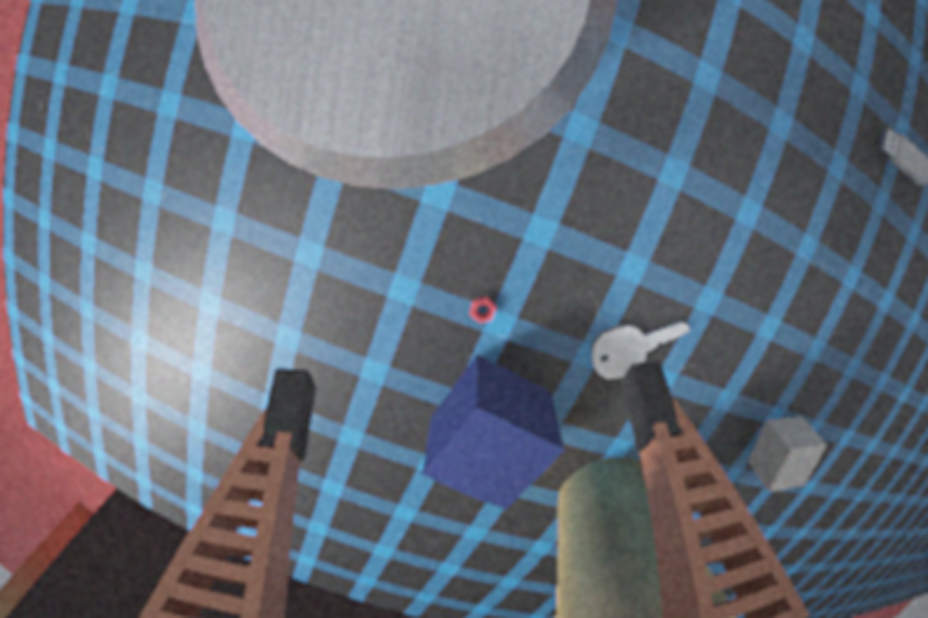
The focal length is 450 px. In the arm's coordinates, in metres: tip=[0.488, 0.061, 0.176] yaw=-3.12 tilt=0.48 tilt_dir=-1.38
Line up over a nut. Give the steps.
Nut: at (482, 316)
Going straight down, the gripper lands at: (475, 279)
Error right in the picture: about 0.004 m
Error up in the picture: about -0.015 m
Picture right, in the arm's axes = (cos(yaw), sin(yaw)) = (cos(-3.12), sin(-3.12)) = (-1.000, -0.022)
Picture up, in the arm's axes = (-sin(yaw), cos(yaw)) = (0.022, -1.000)
Move = error right * picture right + error up * picture up = 0.004 * (-1.000, -0.022) + (-0.015) * (0.022, -1.000) = (-0.004, 0.015) m
Target = tip + move = (0.488, 0.061) + (-0.004, 0.015) = (0.484, 0.076) m
Length of the move = sqrt((-0.004)^2 + 0.015^2) = 0.016 m
Lined up to begin with (within 0.02 m)? 0.016 < 0.02, so yes
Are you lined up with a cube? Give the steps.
Cube: at (492, 435)
Going straight down, the gripper lands at: (475, 279)
Error right in the picture: about 0.009 m
Error up in the picture: about -0.049 m
Picture right, in the arm's axes = (cos(yaw), sin(yaw)) = (cos(-3.12), sin(-3.12)) = (-1.000, -0.022)
Picture up, in the arm's axes = (-sin(yaw), cos(yaw)) = (0.022, -1.000)
Move = error right * picture right + error up * picture up = 0.009 * (-1.000, -0.022) + (-0.049) * (0.022, -1.000) = (-0.010, 0.049) m
Target = tip + move = (0.488, 0.061) + (-0.010, 0.049) = (0.478, 0.110) m
Length of the move = sqrt((-0.010)^2 + 0.049^2) = 0.050 m
Lined up (within 0.02 m)? 0.050 >= 0.02, so no
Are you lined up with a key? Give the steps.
Key: at (628, 346)
Going straight down, the gripper lands at: (475, 279)
Error right in the picture: about 0.071 m
Error up in the picture: about -0.030 m
Picture right, in the arm's axes = (cos(yaw), sin(yaw)) = (cos(-3.12), sin(-3.12)) = (-1.000, -0.022)
Picture up, in the arm's axes = (-sin(yaw), cos(yaw)) = (0.022, -1.000)
Move = error right * picture right + error up * picture up = 0.071 * (-1.000, -0.022) + (-0.030) * (0.022, -1.000) = (-0.072, 0.028) m
Target = tip + move = (0.488, 0.061) + (-0.072, 0.028) = (0.416, 0.089) m
Length of the move = sqrt((-0.072)^2 + 0.028^2) = 0.077 m
Lined up (within 0.02 m)? 0.077 >= 0.02, so no
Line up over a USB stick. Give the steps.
USB stick: at (905, 156)
Going straight down, the gripper lands at: (475, 279)
Error right in the picture: about 0.236 m
Error up in the picture: about 0.071 m
Picture right, in the arm's axes = (cos(yaw), sin(yaw)) = (cos(-3.12), sin(-3.12)) = (-1.000, -0.022)
Picture up, in the arm's axes = (-sin(yaw), cos(yaw)) = (0.022, -1.000)
Move = error right * picture right + error up * picture up = 0.236 * (-1.000, -0.022) + 0.071 * (0.022, -1.000) = (-0.234, -0.076) m
Target = tip + move = (0.488, 0.061) + (-0.234, -0.076) = (0.254, -0.015) m
Length of the move = sqrt((-0.234)^2 + (-0.076)^2) = 0.246 m
Lined up to begin with (within 0.02 m)? 0.246 >= 0.02, so no
